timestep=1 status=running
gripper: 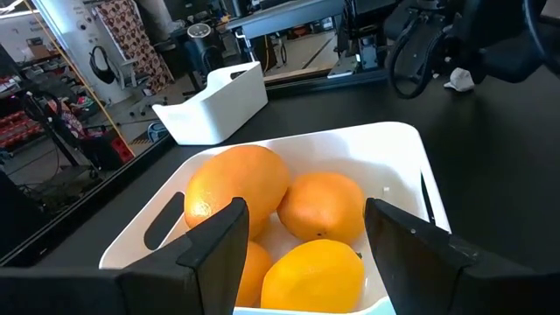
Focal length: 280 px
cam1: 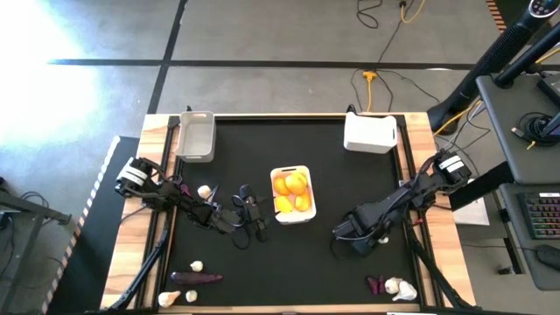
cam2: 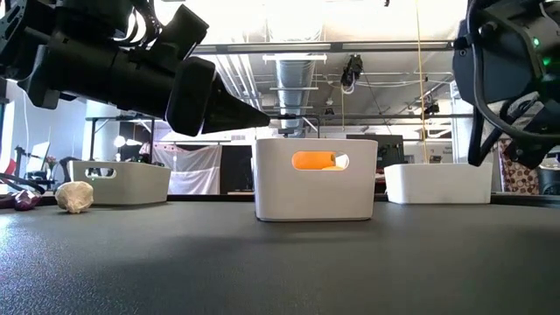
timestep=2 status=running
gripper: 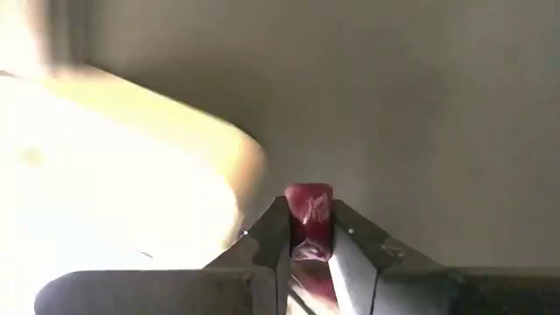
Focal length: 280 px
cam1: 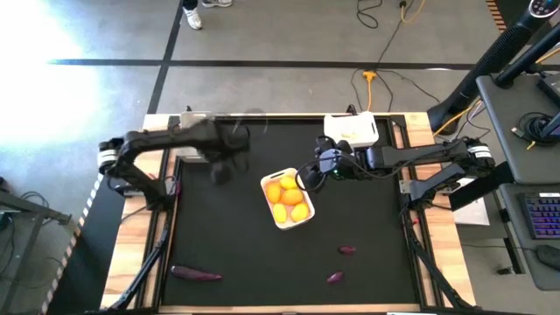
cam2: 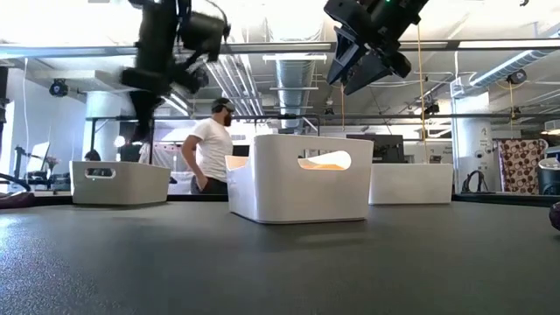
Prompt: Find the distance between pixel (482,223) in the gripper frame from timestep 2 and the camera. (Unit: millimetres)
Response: The distance from the camera to pixel (482,223) in the gripper frame from timestep 2 is 222 mm.

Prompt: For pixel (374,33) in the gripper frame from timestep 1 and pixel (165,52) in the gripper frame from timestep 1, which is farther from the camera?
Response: Checking pixel (374,33) in the gripper frame from timestep 1 against pixel (165,52) in the gripper frame from timestep 1, the farther from the camera turns out to be pixel (165,52) in the gripper frame from timestep 1.

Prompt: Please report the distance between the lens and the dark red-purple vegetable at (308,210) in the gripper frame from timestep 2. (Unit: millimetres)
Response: The estimated depth of the dark red-purple vegetable at (308,210) in the gripper frame from timestep 2 from the camera is 89 mm.

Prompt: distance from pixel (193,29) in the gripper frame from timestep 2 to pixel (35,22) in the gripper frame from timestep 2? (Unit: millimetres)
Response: The 3D distance between pixel (193,29) in the gripper frame from timestep 2 and pixel (35,22) in the gripper frame from timestep 2 comes to 138 mm.

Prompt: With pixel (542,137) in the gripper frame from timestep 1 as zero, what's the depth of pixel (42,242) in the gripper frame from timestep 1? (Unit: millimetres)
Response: Pixel (42,242) in the gripper frame from timestep 1 is farther from the camera than pixel (542,137) in the gripper frame from timestep 1 by 92 mm.

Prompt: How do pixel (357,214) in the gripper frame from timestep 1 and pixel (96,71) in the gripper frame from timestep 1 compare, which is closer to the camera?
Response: Between pixel (357,214) in the gripper frame from timestep 1 and pixel (96,71) in the gripper frame from timestep 1, the one closer to the camera is pixel (357,214) in the gripper frame from timestep 1.

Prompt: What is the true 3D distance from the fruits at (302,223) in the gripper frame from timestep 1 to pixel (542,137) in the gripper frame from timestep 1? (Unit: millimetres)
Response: A string stretched from the fruits at (302,223) in the gripper frame from timestep 1 to pixel (542,137) in the gripper frame from timestep 1 would measure 250 mm.

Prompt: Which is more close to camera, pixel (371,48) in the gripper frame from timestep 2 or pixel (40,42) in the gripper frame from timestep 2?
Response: In the comparison between pixel (371,48) in the gripper frame from timestep 2 and pixel (40,42) in the gripper frame from timestep 2, the closer to the camera is pixel (371,48) in the gripper frame from timestep 2.

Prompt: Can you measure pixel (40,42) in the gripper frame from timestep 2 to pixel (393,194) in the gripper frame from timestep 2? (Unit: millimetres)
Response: A string stretched from pixel (40,42) in the gripper frame from timestep 2 to pixel (393,194) in the gripper frame from timestep 2 would measure 322 mm.

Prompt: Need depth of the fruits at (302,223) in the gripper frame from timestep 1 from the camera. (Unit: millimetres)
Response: The camera is separated from the fruits at (302,223) in the gripper frame from timestep 1 by 209 mm.

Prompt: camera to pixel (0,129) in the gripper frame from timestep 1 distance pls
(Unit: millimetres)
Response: The camera is separated from pixel (0,129) in the gripper frame from timestep 1 by 3346 mm.

